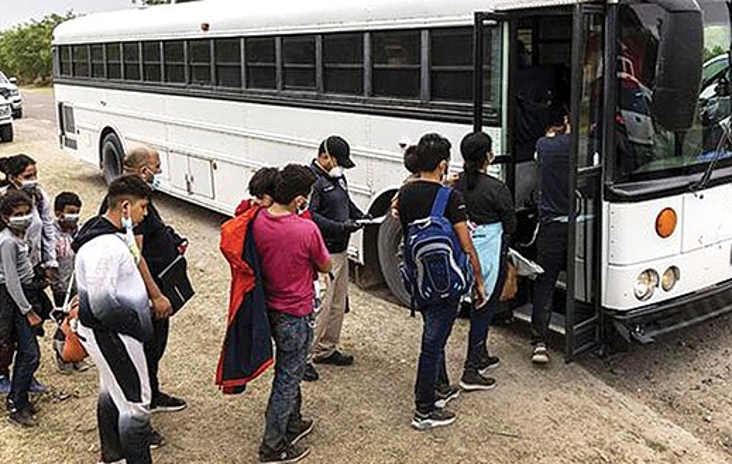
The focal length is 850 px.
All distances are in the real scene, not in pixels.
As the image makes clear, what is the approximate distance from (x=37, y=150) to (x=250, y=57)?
10931 millimetres

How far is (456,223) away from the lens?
464cm

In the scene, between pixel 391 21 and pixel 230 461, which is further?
pixel 391 21

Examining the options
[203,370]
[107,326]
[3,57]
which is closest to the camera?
[107,326]

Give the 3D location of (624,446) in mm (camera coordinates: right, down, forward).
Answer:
(1408, 1170, 4705)

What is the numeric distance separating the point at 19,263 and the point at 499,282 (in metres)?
2.86

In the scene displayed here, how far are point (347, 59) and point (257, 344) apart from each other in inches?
138

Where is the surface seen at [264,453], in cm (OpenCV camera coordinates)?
(-54, 117, 452)

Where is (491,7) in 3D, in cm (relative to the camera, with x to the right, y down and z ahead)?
(85, -151, 570)

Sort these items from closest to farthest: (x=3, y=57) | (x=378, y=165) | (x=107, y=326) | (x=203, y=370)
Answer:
1. (x=107, y=326)
2. (x=203, y=370)
3. (x=378, y=165)
4. (x=3, y=57)

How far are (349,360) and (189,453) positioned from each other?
152cm

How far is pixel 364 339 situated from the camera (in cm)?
637

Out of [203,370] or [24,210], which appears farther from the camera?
[203,370]

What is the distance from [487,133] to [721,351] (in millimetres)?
2267

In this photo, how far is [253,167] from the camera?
875cm

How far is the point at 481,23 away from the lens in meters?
5.66

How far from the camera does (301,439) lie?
4.77m

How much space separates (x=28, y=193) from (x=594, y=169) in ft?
11.2

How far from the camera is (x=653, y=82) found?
486cm

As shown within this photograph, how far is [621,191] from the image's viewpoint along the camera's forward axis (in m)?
5.07

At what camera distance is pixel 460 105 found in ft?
19.9

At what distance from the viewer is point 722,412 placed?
5.19m

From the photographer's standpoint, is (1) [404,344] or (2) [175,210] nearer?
(1) [404,344]
